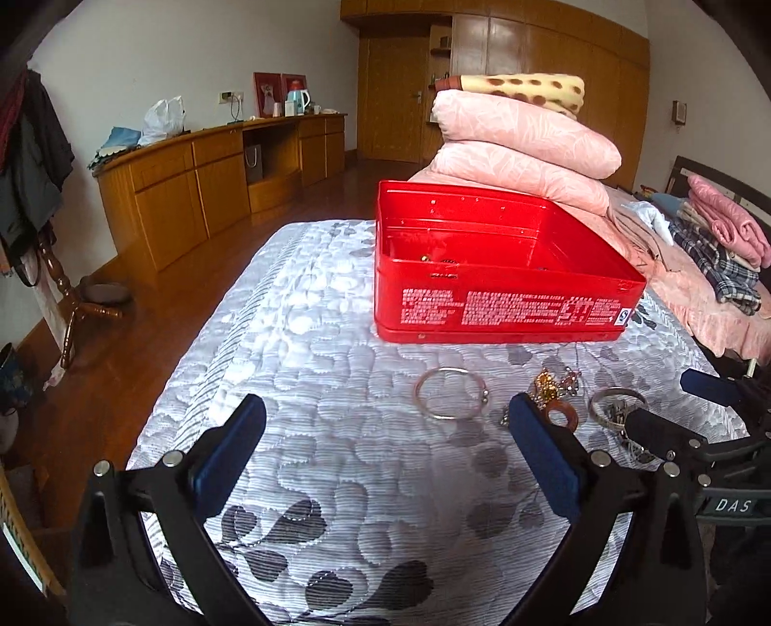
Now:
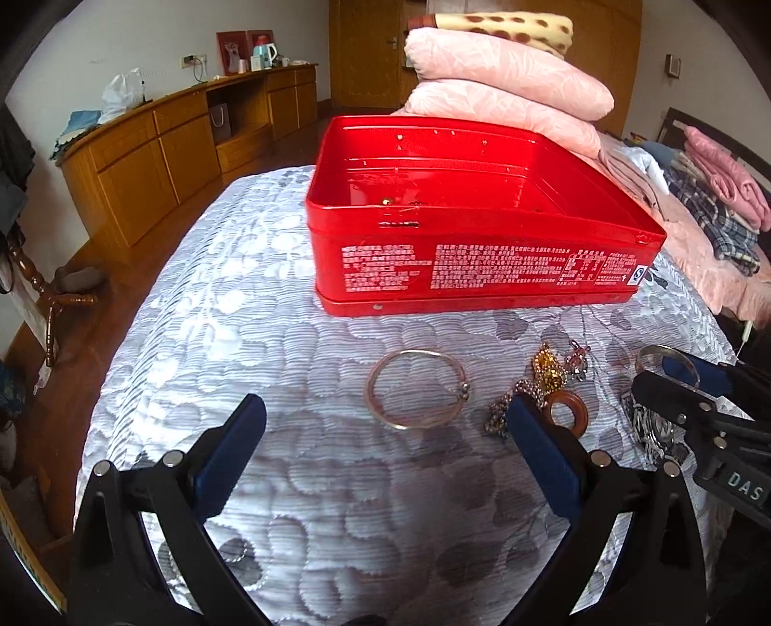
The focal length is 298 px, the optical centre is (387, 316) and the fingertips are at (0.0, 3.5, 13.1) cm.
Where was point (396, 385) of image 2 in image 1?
[435, 391]
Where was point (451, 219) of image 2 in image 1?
[481, 274]
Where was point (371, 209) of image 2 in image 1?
[426, 263]
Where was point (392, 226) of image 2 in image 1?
[439, 276]
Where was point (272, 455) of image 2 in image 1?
[342, 435]
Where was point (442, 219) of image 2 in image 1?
[475, 274]
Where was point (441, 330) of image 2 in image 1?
[467, 356]
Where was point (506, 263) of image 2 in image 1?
[516, 307]
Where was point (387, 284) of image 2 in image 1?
[430, 319]
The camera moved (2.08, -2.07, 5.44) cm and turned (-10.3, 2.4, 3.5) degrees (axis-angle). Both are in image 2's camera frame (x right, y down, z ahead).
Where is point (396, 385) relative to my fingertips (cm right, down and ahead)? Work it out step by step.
Match in image 1: (435, 391)
Lens distortion: small
Without the rotation = (435, 391) rotated by (10.3, -2.4, -3.5) degrees = (424, 333)
Parallax in y = 333 - 385 = -52 px
Pixels from centre = 333 - 316 = 17 px
Depth = (focal length * move down - pixels from centre * move ahead) / parallax = (298 * (-2.07) - 17 * 5.44) / (-52) = (-616.86 - 92.48) / (-52) = -709.34 / (-52) = 13.6 cm
Right of the camera = (x - centre x) * depth / focal length = (396 - 387) * 13.6 / 298 = 0.4 cm
Down from the camera = (y - centre y) * depth / focal length = (385 - 316) * 13.6 / 298 = 3.1 cm
From the fingertips = (right, down, depth) - fingertips = (0.4, 3.1, 13.6) - (0.0, 3.5, 13.1) = (0.4, -0.4, 0.5) cm
Between the fingers? maybe
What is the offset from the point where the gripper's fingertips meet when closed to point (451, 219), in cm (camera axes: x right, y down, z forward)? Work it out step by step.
Match in image 1: (481, 274)
Lens distortion: too large to triangulate
Depth by eye ~ 12.4 cm
Right of the camera ~ 2.8 cm
Down from the camera ~ -4.3 cm
From the fingertips = (right, down, depth) - fingertips = (2.8, -4.3, 12.4) - (0.0, 3.5, 13.1) = (2.8, -7.8, -0.7) cm
Between the fingers? no
